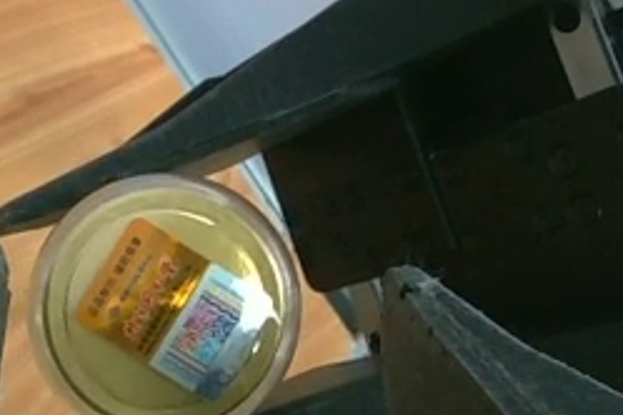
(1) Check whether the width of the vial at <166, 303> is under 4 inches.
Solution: yes
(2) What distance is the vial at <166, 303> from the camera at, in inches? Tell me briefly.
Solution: Looking through the camera, the vial at <166, 303> is about 5.7 inches away.
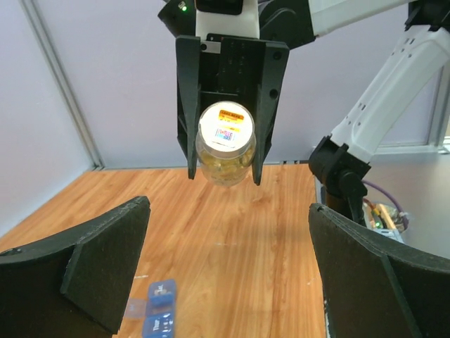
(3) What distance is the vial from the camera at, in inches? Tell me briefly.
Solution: Looking through the camera, the vial is about 7.5 inches away.
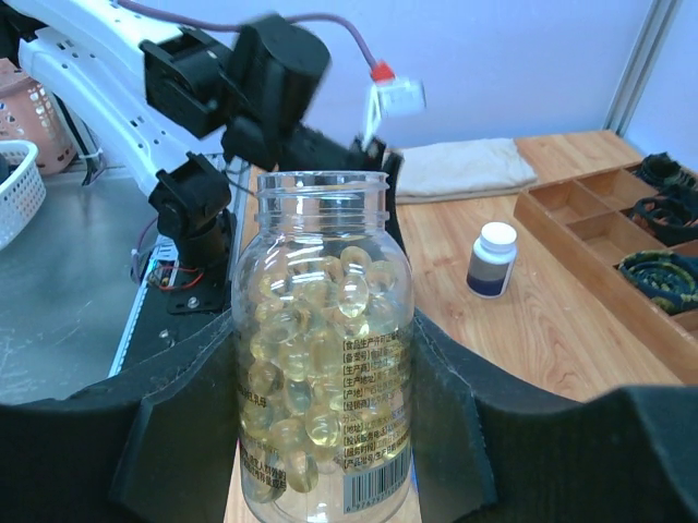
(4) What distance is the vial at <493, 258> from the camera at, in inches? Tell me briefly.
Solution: Looking through the camera, the vial at <493, 258> is about 19.1 inches away.
